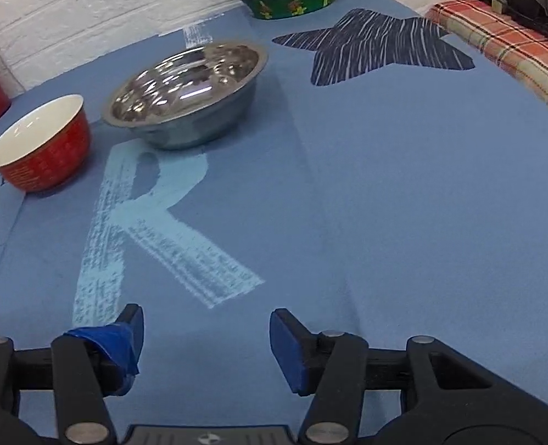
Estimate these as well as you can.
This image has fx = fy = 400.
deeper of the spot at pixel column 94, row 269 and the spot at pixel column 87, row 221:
spot at pixel column 87, row 221
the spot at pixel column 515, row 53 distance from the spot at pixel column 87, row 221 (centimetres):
57.8
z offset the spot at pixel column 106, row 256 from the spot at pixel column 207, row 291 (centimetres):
3.8
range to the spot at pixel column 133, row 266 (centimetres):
23.9
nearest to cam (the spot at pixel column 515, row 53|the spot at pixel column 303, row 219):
spot at pixel column 303, row 219
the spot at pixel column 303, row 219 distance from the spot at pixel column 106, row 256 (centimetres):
12.9
